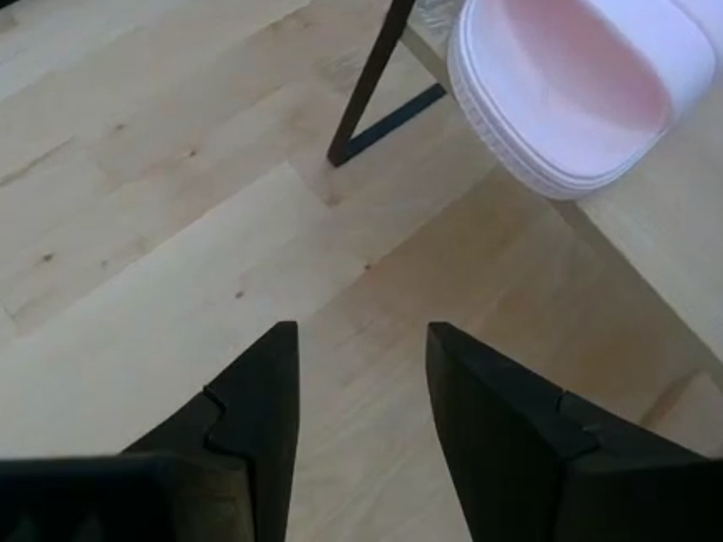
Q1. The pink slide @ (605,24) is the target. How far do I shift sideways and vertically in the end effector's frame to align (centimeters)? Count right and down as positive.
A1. 9.5, -6.4

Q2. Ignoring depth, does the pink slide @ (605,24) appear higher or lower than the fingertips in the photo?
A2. higher

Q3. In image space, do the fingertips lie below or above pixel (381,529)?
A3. above

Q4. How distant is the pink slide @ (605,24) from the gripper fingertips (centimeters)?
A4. 16.2

